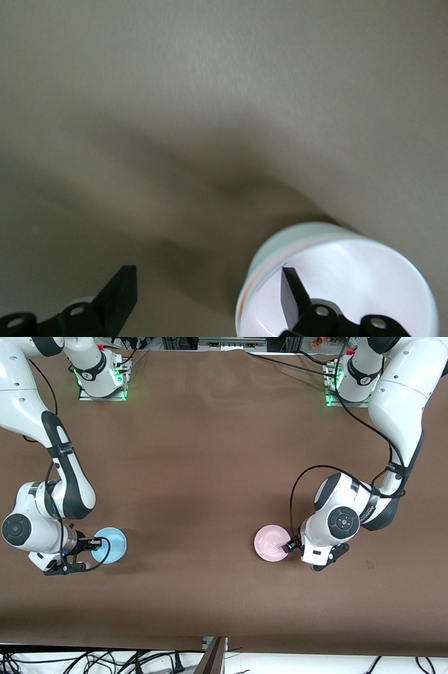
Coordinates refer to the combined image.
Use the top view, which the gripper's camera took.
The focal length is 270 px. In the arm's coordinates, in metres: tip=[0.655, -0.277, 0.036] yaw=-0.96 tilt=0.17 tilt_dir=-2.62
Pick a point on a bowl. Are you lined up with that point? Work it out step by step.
Bowl: at (364, 280)
Where the gripper would land: (213, 237)
Offset right in the picture: about 0.112 m
Offset up in the picture: about -0.030 m
Picture right, in the arm's axes = (cos(yaw), sin(yaw)) = (cos(-0.96), sin(-0.96)) = (0.574, -0.819)
Picture up, in the arm's axes = (-sin(yaw), cos(yaw)) = (0.819, 0.574)
Move = offset right * picture right + offset up * picture up = 0.112 * (0.574, -0.819) + (-0.030) * (0.819, 0.574) = (0.040, -0.109) m
New position = tip + move = (0.655, -0.277) + (0.040, -0.109) = (0.695, -0.386) m
Distance to move = sqrt(0.040^2 + (-0.109)^2) = 0.116 m
Lined up (within 0.02 m)? 0.116 >= 0.02, so no
